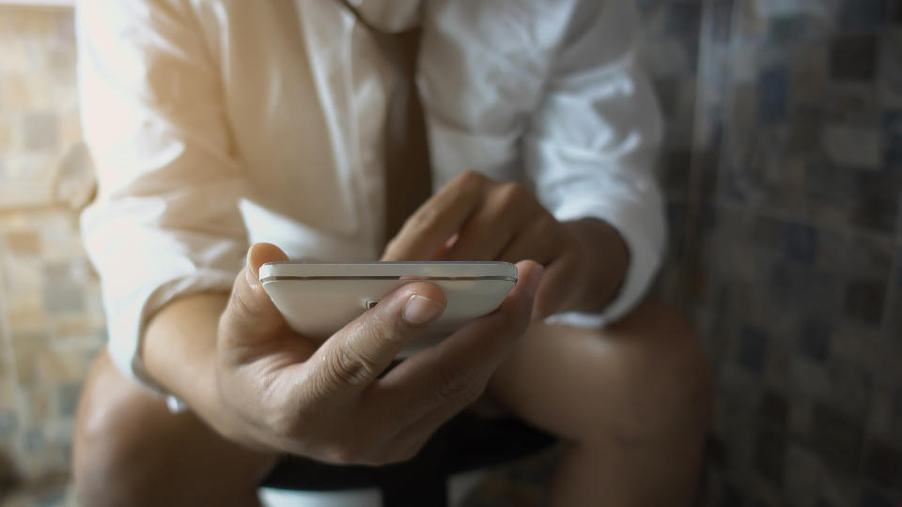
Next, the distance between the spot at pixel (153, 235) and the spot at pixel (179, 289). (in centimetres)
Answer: approx. 3.1 cm
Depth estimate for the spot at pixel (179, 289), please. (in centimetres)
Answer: approx. 45.9 cm
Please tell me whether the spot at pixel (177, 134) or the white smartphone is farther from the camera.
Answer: the spot at pixel (177, 134)
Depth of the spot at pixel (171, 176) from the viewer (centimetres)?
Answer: approx. 49.9 cm
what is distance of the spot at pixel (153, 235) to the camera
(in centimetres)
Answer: approx. 47.5 cm
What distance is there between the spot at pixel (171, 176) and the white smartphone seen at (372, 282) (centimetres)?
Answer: approx. 19.5 cm
